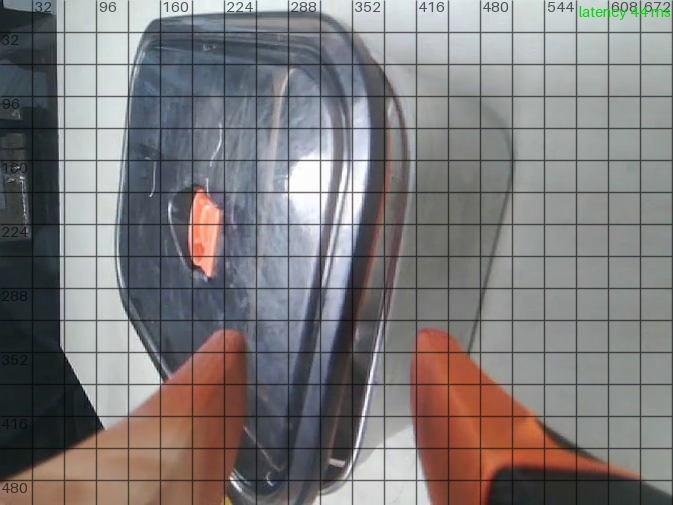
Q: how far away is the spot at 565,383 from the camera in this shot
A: Roughly 16.7 cm from the viewpoint.
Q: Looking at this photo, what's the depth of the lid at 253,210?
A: The lid at 253,210 sits about 15.4 cm away.
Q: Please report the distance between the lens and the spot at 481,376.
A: 9.6 cm.
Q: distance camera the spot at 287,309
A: It's roughly 14.0 cm from the lens.
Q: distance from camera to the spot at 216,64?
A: Approximately 17.3 cm.
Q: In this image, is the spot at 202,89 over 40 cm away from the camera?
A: No
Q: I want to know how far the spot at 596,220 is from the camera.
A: The spot at 596,220 sits about 15.7 cm away.
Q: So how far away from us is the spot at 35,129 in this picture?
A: It's about 166.2 cm away.
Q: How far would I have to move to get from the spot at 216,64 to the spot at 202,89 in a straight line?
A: It's about 1.2 cm.
